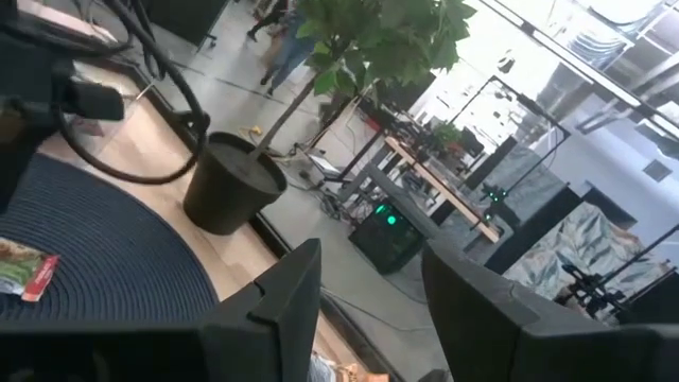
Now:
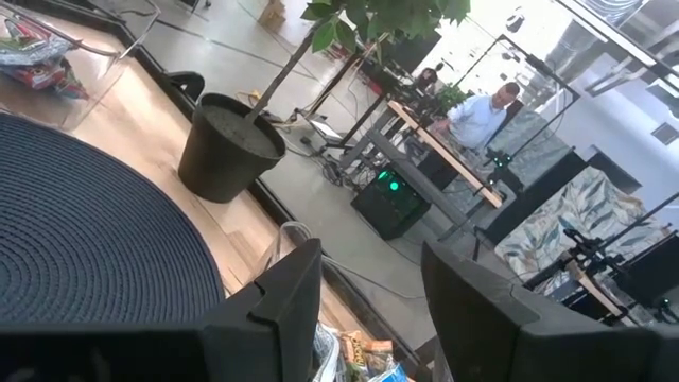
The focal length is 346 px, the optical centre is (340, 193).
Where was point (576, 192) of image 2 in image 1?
[573, 227]
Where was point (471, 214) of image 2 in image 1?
[468, 249]
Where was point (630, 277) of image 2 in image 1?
[632, 315]
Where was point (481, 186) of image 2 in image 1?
[477, 220]
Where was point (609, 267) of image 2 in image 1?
[610, 305]
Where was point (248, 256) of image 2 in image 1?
hidden
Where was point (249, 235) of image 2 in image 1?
[249, 266]
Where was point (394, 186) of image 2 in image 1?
[391, 220]
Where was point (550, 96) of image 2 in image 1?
[542, 133]
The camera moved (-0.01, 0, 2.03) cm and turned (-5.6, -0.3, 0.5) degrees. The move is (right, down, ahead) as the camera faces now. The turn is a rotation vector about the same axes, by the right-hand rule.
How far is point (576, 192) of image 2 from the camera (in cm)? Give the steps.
In image 1: (573, 227)
Lens distortion: small
Corrected for the turn = (573, 227) rotated by (5.6, 0.3, -0.5) degrees = (575, 191)
Disparity in x = 575 − 576 = -1 px, too small to triangulate
Depth by eye ≈ 334.4 cm
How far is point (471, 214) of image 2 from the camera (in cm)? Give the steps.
In image 1: (468, 249)
Lens distortion: small
Corrected for the turn = (468, 249) rotated by (5.6, 0.3, -0.5) degrees = (469, 214)
Disparity in x = 469 − 471 = -2 px, too small to triangulate
Depth by eye ≈ 288.1 cm
